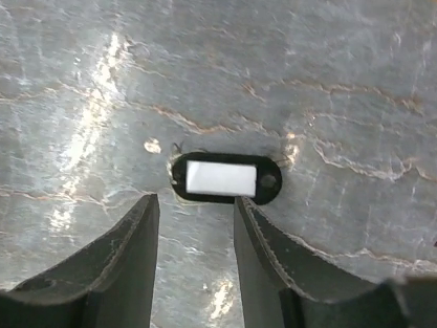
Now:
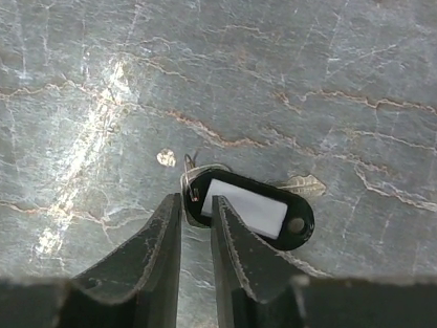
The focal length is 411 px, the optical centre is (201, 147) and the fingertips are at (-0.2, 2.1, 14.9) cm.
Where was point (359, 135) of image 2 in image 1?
[317, 117]
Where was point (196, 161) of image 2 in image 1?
[182, 148]
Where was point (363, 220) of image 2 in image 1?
[323, 189]
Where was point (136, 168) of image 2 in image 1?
[128, 156]
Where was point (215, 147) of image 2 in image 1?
[193, 134]
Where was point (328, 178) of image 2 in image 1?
[292, 156]
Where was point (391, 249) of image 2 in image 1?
[348, 212]
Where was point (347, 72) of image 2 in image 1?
[303, 63]
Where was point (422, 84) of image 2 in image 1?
[369, 70]
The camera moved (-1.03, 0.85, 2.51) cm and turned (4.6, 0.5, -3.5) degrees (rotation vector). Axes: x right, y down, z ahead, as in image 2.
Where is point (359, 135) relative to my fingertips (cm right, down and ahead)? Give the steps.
In image 1: (317, 117)
Lens distortion: small
Corrected for the turn = (317, 117) rotated by (-4.6, -0.5, 3.5) degrees = (314, 157)
Parallax in x = 314 - 359 = -45 px
Pixels from centre = 314 - 201 = 113 px
Depth = (focal length × move right - pixels from centre × move ahead) / parallax = (411 × (-1.03) - 113 × 2.51) / (-45) = (-423.33 - 283.63) / (-45) = -706.96 / (-45) = 15.7 cm
Right of the camera = (x - centre x) × depth / focal length = (359 - 201) × 15.7 / 411 = 6.0 cm
Down from the camera = (y - centre y) × depth / focal length = (135 - 147) × 15.7 / 411 = -0.5 cm
From the fingertips = (right, down, depth) - fingertips = (6.0, -0.5, 15.7) - (-0.2, 2.1, 14.9) = (6.2, -2.6, 0.8) cm
If I closed now, would that point be between the fingertips? no
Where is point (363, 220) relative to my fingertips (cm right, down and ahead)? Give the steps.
In image 1: (323, 189)
Lens distortion: small
Corrected for the turn = (323, 189) rotated by (-4.6, -0.5, 3.5) degrees = (317, 230)
Parallax in x = 317 - 363 = -46 px
Pixels from centre = 317 - 201 = 116 px
Depth = (focal length × move right - pixels from centre × move ahead) / parallax = (411 × (-1.03) - 116 × 2.51) / (-46) = (-423.33 - 291.16) / (-46) = -714.49 / (-46) = 15.5 cm
Right of the camera = (x - centre x) × depth / focal length = (363 - 201) × 15.5 / 411 = 6.1 cm
Down from the camera = (y - centre y) × depth / focal length = (220 - 147) × 15.5 / 411 = 2.8 cm
From the fingertips = (right, down, depth) - fingertips = (6.1, 2.8, 15.5) - (-0.2, 2.1, 14.9) = (6.3, 0.7, 0.6) cm
If I closed now, would that point be between the fingertips? no
